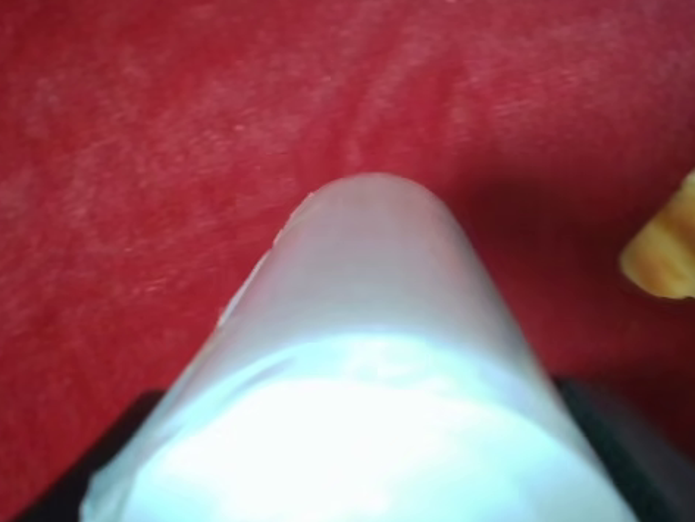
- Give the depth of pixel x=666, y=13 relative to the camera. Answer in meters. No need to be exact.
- That's 0.34 meters.
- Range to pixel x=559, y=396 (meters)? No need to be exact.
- About 0.11 meters.
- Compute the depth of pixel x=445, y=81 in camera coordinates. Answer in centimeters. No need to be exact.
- About 34 centimeters.
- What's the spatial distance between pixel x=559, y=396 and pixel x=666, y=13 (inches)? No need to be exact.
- Approximately 11 inches.
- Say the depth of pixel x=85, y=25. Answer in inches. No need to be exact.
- 13 inches or so.
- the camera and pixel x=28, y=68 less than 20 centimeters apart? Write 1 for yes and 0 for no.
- 0
